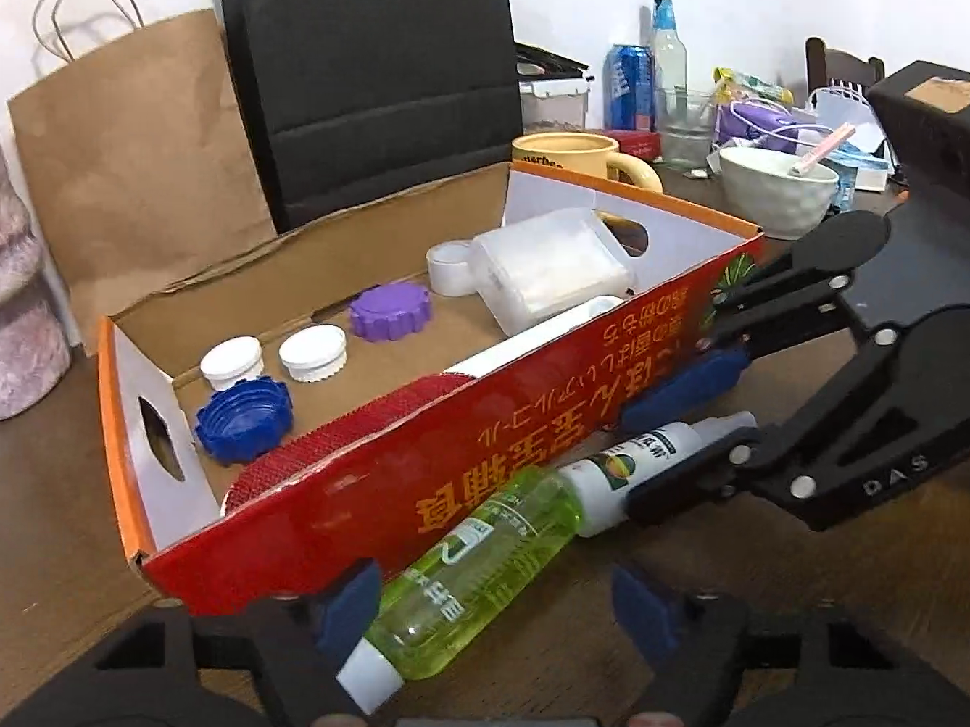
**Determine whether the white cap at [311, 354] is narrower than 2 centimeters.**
no

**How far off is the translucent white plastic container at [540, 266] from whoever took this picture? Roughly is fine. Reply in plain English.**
It's about 30 centimeters away.

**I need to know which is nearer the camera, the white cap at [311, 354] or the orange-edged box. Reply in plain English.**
The orange-edged box, by the look of it.

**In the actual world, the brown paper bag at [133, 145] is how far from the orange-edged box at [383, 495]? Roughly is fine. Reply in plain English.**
That's roughly 42 centimeters.

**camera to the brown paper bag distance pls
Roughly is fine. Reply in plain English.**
Close to 33 centimeters.

